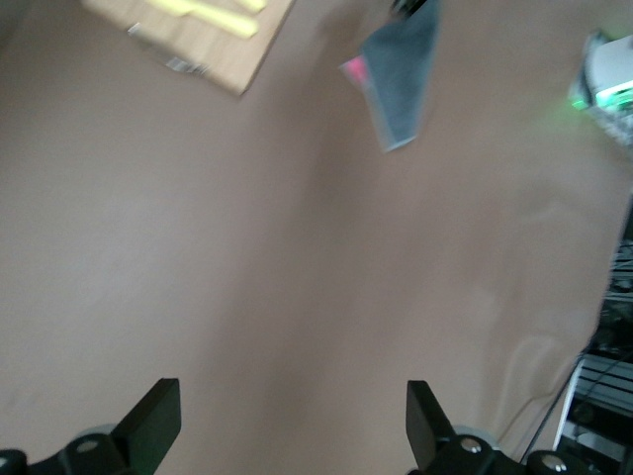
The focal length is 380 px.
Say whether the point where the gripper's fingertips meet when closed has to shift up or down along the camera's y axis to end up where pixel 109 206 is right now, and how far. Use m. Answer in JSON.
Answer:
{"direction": "up", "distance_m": 0.112}

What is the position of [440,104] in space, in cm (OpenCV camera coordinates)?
(23.4, -26.6, 73.9)

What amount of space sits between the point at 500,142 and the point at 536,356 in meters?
0.44

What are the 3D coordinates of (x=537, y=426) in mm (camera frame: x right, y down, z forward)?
(440, 372, 767)

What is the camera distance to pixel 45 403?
49.7 cm

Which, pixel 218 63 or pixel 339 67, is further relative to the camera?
pixel 339 67

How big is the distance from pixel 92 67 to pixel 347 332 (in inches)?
21.87

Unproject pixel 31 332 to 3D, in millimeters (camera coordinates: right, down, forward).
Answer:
(-377, 118, 497)

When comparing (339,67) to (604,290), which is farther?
(604,290)

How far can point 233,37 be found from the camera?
60.3 centimetres

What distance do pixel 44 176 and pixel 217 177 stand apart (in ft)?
0.75

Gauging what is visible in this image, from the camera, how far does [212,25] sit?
0.59 m

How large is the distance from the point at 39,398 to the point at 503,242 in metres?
0.81

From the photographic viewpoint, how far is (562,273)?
0.82m

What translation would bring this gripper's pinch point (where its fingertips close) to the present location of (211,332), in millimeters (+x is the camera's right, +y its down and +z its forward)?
(-151, 74, 407)

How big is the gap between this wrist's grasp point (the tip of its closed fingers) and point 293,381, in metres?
0.47

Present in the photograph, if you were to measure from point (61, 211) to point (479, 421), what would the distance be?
0.78 meters

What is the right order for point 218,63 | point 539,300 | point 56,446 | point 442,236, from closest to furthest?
point 56,446 < point 218,63 < point 442,236 < point 539,300

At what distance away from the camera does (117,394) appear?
524 millimetres

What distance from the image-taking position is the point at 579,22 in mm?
889

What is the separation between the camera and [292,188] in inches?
24.75

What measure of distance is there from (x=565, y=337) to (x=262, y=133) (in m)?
0.75

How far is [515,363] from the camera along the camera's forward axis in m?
0.76

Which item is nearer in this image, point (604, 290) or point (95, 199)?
point (95, 199)

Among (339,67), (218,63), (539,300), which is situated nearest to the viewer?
(218,63)

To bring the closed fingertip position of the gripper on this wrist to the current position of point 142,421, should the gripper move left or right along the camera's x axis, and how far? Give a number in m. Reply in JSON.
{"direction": "left", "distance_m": 0.045}

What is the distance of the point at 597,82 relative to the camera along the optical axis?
0.87 meters
